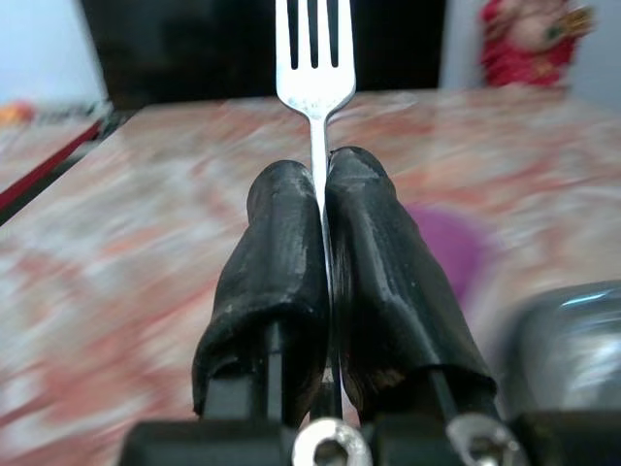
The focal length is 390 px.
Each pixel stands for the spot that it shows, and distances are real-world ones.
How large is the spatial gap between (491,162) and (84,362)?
0.529 meters

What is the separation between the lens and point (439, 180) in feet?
1.652

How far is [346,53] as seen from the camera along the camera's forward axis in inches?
4.45

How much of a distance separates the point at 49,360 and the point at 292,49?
279 millimetres

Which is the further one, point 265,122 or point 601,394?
point 265,122

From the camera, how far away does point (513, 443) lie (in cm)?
5.6

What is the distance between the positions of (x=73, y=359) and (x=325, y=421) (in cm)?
27.8

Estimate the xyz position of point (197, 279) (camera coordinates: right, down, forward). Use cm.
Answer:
(-10.0, 4.6, 34.7)

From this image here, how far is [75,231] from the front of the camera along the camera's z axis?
17.19 inches

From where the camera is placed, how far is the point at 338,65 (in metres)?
0.113

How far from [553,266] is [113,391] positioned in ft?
1.159

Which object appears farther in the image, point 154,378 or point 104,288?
point 104,288

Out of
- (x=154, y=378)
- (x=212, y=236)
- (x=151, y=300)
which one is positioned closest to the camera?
(x=154, y=378)

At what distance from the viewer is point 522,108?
0.855m

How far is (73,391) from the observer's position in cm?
24.9

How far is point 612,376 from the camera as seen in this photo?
0.189 m

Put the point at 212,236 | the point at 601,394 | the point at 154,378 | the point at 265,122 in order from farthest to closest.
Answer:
the point at 265,122
the point at 212,236
the point at 154,378
the point at 601,394

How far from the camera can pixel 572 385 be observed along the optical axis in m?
0.186

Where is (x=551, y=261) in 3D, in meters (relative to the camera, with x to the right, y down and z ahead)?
(0.211, 0.030, 0.340)

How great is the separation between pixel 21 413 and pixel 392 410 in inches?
10.39

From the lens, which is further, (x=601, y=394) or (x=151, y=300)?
(x=151, y=300)

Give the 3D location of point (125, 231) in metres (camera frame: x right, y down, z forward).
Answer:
(-0.203, 0.004, 0.429)

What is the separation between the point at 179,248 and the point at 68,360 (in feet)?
0.478
